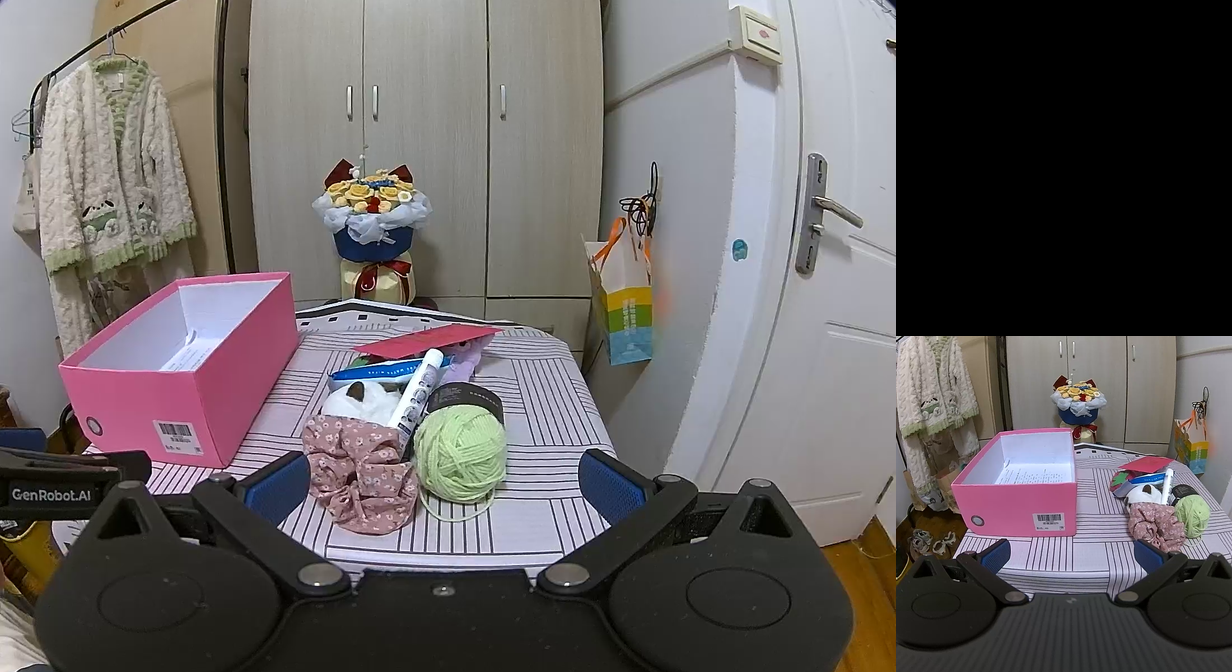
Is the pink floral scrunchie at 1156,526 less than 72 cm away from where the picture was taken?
yes
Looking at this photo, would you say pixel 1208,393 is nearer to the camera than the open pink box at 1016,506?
no
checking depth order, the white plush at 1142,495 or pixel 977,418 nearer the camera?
the white plush at 1142,495
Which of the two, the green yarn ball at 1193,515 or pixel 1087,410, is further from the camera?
pixel 1087,410
